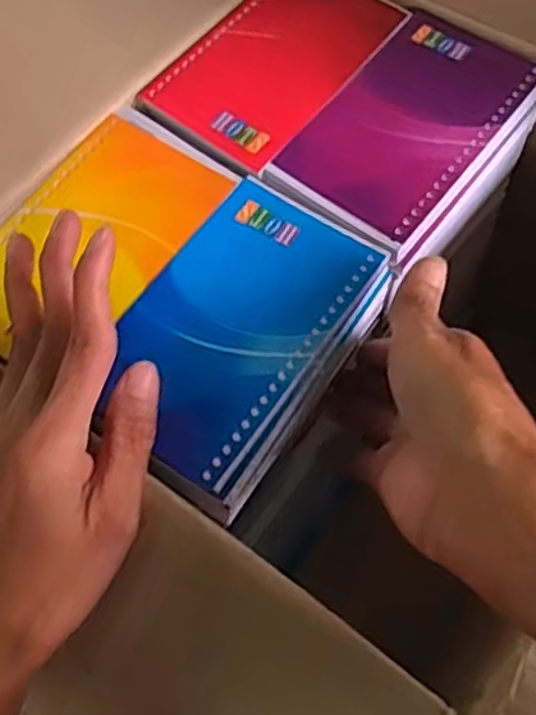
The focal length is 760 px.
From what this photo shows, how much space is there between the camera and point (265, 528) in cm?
51.4

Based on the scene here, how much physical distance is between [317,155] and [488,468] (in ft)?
0.645

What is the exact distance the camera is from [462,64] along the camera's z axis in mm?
387

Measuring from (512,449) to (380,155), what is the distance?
186mm

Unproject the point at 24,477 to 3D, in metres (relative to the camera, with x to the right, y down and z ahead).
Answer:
(-0.085, 0.041, 0.269)

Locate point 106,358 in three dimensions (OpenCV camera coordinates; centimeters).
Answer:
(-6.0, 0.0, 28.0)

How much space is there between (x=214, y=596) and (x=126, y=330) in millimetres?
118

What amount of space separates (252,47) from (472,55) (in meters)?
0.118

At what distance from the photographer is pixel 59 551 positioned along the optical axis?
0.279 metres

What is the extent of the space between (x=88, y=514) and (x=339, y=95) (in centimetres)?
24.1

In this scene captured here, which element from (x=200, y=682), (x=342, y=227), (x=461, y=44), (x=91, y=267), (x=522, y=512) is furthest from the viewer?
(x=461, y=44)

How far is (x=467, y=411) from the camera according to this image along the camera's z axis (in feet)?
0.793

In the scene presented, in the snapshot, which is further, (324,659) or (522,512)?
(324,659)

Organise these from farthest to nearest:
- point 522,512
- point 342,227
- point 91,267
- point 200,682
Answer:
point 342,227 → point 200,682 → point 91,267 → point 522,512

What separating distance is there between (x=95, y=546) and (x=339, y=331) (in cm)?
13.5

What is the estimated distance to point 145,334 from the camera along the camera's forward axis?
0.334 metres

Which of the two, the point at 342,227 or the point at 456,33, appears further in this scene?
the point at 456,33

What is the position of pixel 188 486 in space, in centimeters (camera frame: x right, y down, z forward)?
(-3.2, 5.1, 30.7)

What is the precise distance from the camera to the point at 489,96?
0.375m

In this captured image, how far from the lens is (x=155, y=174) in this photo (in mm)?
375

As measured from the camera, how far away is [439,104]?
0.376 metres

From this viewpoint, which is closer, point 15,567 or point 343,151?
point 15,567

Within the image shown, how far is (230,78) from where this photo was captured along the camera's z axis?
15.39 inches
